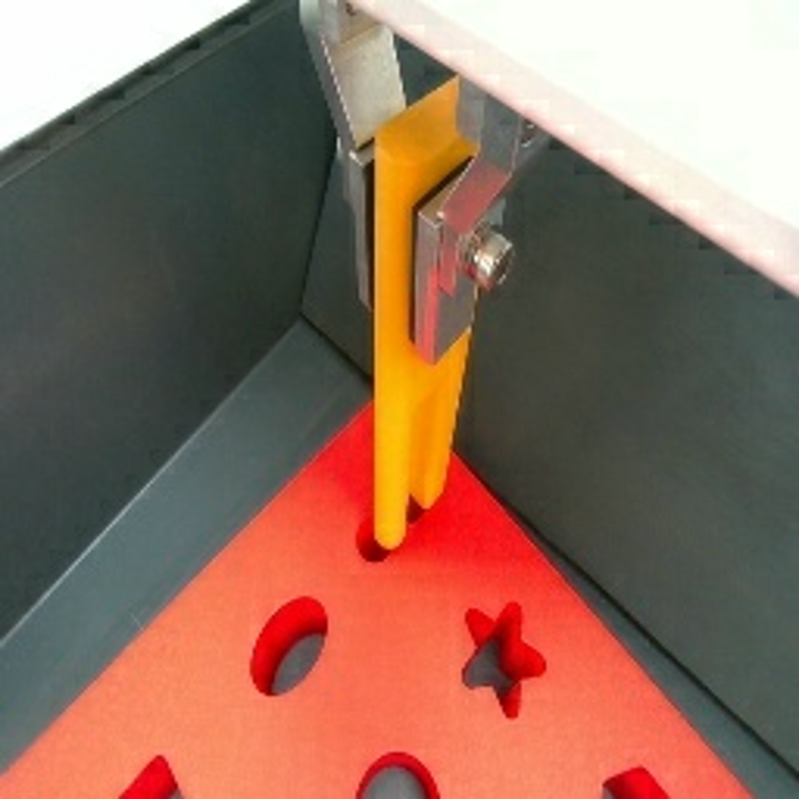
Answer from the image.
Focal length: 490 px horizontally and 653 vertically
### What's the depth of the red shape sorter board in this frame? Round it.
8 inches

